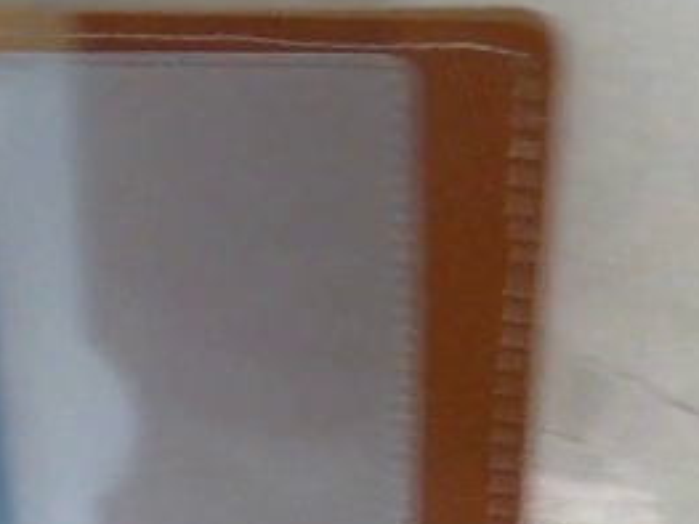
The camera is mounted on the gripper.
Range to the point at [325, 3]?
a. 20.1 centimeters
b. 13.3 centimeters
b.
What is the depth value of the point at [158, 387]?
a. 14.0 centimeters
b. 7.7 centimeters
a.
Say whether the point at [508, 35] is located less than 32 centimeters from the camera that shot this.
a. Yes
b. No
a.
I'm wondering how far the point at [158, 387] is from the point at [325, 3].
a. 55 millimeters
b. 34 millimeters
a.
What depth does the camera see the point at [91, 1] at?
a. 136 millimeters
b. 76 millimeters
a.
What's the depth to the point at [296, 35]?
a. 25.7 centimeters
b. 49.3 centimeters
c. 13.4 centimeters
c.
